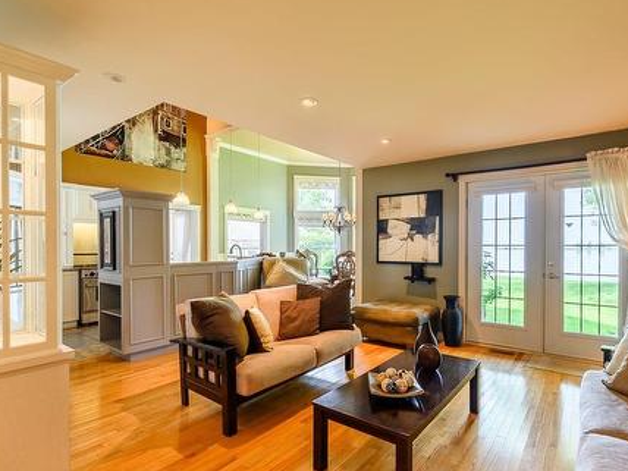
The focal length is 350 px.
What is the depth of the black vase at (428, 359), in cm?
239.1
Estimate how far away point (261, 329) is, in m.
2.775
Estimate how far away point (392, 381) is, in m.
2.005
